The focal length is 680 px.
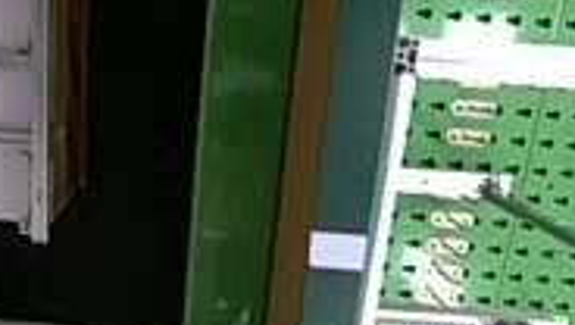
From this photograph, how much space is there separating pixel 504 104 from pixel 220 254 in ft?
2.983

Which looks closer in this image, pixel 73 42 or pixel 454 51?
pixel 454 51

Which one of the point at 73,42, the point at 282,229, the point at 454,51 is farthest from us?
the point at 73,42

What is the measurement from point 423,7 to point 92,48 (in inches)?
22.45

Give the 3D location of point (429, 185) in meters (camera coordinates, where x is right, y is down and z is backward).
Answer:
(0.242, 0.046, -1.252)

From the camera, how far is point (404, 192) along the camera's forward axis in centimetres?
128.2

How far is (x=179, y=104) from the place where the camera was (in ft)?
4.030

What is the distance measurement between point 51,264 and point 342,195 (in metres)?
1.027

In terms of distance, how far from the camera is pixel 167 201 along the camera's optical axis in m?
1.256

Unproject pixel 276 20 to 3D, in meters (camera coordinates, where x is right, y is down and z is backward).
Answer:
(-0.010, -0.093, -0.468)

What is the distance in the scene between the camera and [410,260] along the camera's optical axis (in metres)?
1.307

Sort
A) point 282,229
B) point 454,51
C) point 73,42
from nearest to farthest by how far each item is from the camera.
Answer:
point 454,51 → point 282,229 → point 73,42

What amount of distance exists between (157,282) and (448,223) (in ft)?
1.816

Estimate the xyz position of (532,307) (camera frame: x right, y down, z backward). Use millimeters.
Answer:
(456, 280, -1350)

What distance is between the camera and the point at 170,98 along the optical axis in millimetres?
1224

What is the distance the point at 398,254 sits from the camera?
1303 millimetres

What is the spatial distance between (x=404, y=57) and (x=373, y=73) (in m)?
0.041

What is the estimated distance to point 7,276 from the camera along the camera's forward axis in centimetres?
123.7

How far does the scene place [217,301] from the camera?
1.626 ft

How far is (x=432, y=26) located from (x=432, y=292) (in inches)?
18.94

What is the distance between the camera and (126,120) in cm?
122.0
